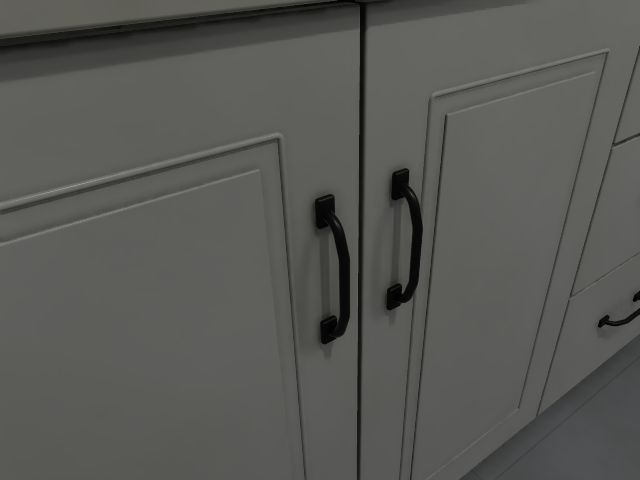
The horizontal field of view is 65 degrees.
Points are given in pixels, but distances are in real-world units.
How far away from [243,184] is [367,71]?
0.131 meters

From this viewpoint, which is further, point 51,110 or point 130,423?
point 130,423

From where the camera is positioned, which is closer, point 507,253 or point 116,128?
point 116,128

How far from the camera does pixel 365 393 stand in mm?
571

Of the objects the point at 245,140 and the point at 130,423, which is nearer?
the point at 245,140

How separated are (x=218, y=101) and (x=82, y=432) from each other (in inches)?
10.09

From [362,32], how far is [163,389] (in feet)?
1.024

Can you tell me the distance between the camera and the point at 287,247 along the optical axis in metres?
0.409

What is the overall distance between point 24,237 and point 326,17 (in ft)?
0.781

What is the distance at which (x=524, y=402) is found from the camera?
0.889 meters

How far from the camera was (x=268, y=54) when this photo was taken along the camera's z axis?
33.1cm

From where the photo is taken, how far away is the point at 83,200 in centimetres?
30.0

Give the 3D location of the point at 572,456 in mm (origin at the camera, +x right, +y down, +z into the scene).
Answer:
(479, 411, 951)

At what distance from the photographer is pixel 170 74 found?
30.0 cm

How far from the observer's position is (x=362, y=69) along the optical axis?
1.265ft

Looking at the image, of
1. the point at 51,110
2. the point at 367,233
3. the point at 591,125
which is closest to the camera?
the point at 51,110

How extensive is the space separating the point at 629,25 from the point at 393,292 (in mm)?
418

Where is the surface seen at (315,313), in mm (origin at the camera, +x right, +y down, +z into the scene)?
(-4, 68, 464)

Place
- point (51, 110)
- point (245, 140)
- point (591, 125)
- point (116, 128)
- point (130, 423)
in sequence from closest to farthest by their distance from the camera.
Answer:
point (51, 110)
point (116, 128)
point (245, 140)
point (130, 423)
point (591, 125)

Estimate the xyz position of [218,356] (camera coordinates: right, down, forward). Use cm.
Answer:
(-8.3, 9.6, 41.1)

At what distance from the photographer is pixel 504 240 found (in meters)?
0.607

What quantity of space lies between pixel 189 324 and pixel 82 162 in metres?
0.147

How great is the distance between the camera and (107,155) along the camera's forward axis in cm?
29.8
